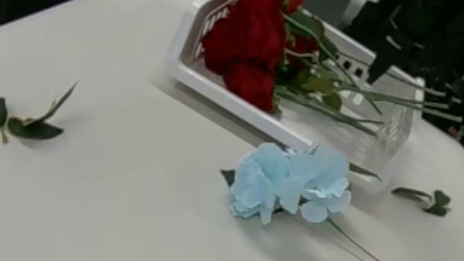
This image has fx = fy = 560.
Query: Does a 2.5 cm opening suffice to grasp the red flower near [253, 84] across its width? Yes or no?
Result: No
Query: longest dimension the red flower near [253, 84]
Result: I'd put the red flower near [253, 84] at 7.6 cm.
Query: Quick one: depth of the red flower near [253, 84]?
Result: Depth: 80.3 cm.
